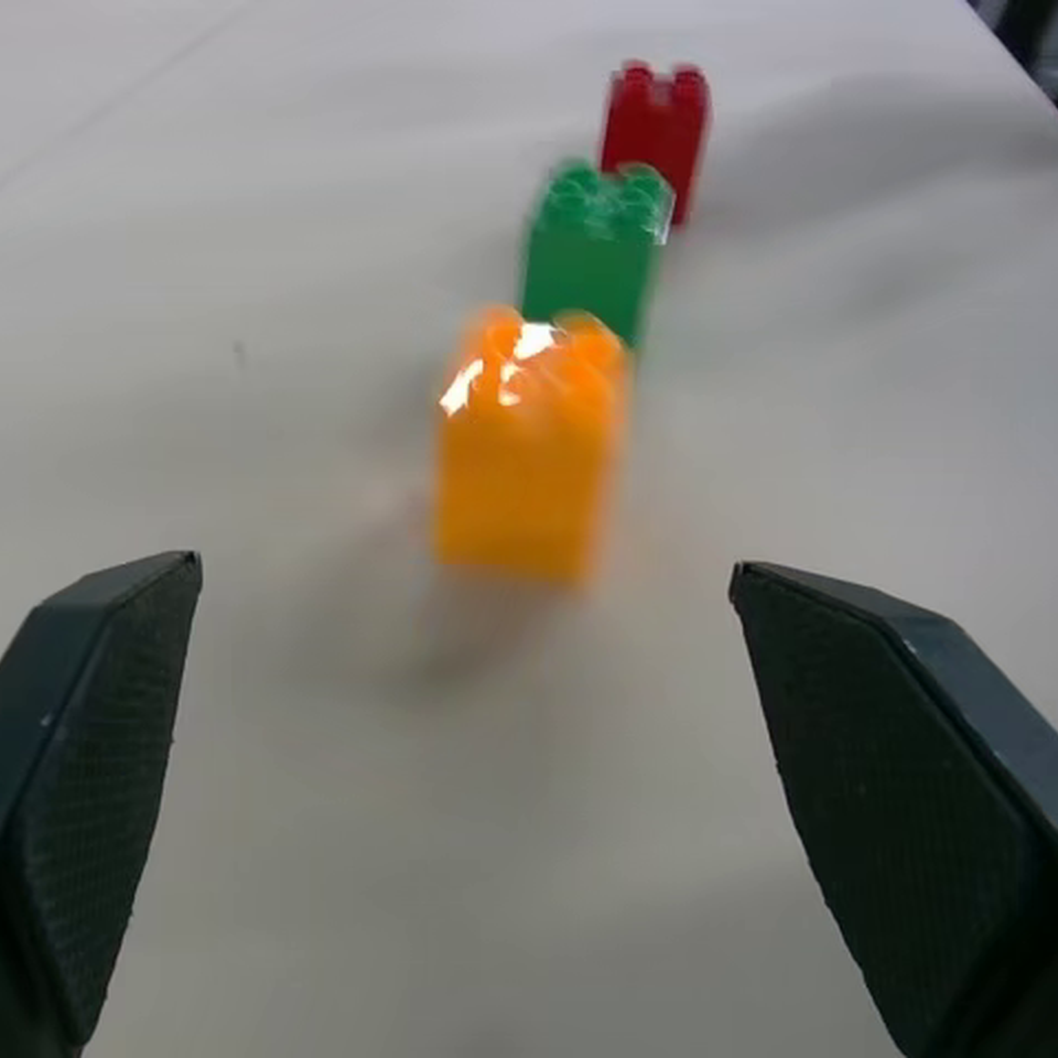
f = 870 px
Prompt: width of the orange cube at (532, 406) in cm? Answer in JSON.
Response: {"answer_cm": 3.3}

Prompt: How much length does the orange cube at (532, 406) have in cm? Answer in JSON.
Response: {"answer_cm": 5.1}

